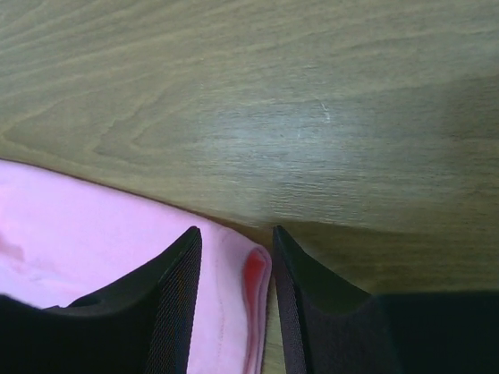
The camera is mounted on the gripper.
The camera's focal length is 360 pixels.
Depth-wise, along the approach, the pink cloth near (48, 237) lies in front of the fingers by 0.066 meters.
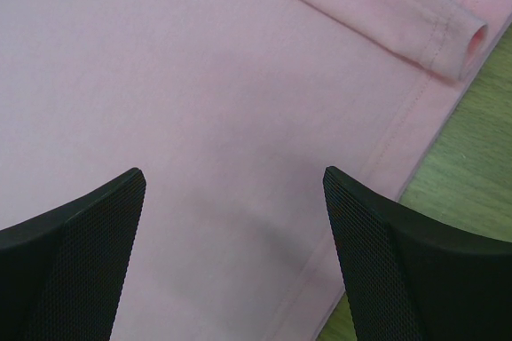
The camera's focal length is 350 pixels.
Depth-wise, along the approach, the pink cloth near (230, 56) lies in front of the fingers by 0.103 meters.
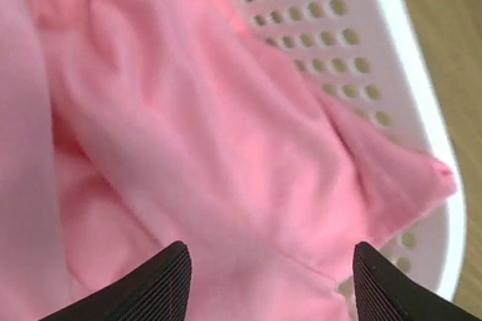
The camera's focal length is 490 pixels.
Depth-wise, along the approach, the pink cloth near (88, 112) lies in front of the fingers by 0.052 meters.
